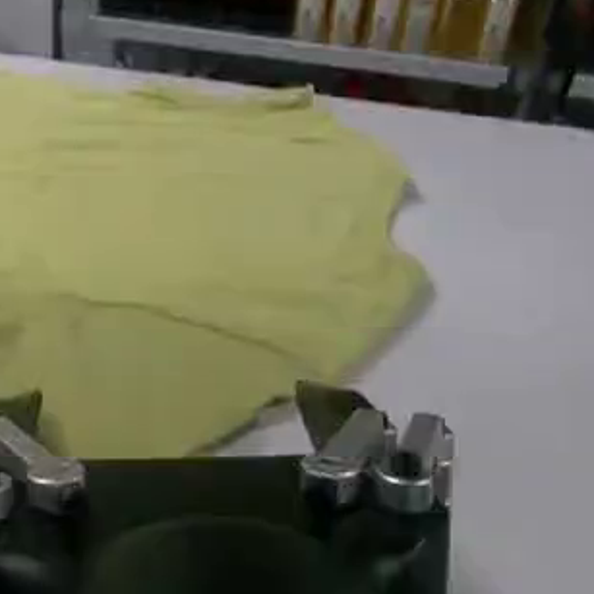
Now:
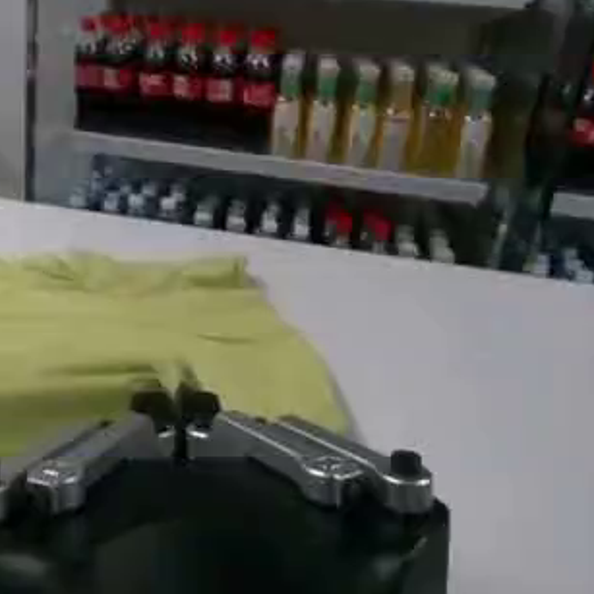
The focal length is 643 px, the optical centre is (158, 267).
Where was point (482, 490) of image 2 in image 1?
[508, 258]
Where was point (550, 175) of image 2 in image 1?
[572, 56]
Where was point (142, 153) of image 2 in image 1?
[166, 39]
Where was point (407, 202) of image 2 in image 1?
[429, 86]
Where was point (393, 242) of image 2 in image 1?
hidden
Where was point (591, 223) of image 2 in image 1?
out of view
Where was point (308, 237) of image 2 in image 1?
hidden
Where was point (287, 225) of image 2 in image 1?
hidden
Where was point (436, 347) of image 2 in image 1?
[466, 171]
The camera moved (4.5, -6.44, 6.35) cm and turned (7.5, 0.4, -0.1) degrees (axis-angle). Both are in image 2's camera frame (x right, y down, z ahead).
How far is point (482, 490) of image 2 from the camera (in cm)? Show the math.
In image 1: (508, 258)
Lens distortion: small
Corrected for the turn = (508, 258) rotated by (-7.5, -0.4, 0.1) degrees = (505, 343)
Parallax in y = 343 - 490 = -147 px
Pixels from centre = 343 - 267 = 76 px
Depth = (focal length · move down - pixels from centre · move ahead) / parallax = (643 · (-6.44) - 76 · 6.35) / (-147) = (-4140.92 - 482.6) / (-147) = -4623.52 / (-147) = 31.5 cm
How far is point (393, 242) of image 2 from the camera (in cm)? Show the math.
In image 1: hidden, so can't triangulate
Depth ≈ 136.9 cm
